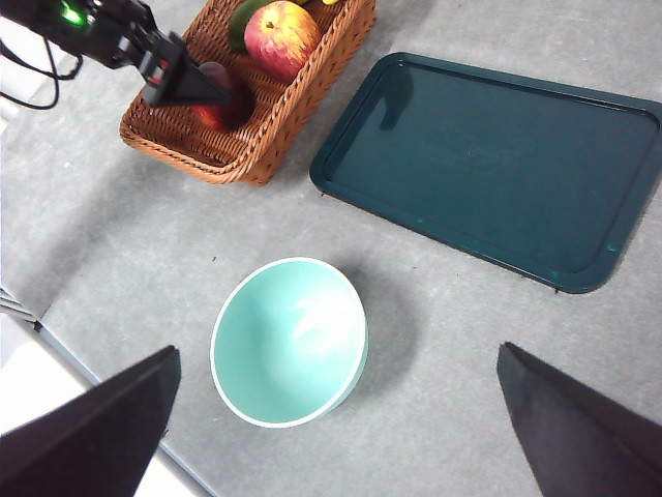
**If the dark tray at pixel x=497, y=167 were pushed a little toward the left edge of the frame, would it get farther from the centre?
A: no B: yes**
A: no

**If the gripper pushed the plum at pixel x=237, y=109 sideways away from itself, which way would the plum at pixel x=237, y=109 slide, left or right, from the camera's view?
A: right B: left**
B: left

